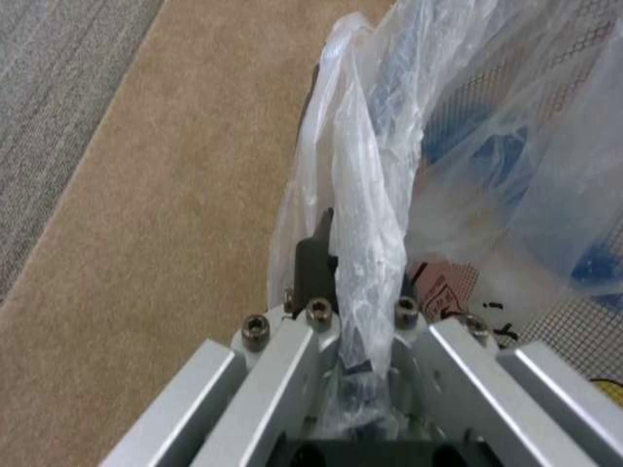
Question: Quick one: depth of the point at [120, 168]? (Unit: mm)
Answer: 477 millimetres.

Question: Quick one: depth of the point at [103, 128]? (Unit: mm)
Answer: 498 millimetres.

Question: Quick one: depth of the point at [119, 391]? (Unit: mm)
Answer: 369 millimetres.

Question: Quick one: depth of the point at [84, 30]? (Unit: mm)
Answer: 567 millimetres.

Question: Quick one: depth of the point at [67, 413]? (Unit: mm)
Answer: 352 millimetres.

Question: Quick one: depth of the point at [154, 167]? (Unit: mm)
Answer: 489 millimetres.

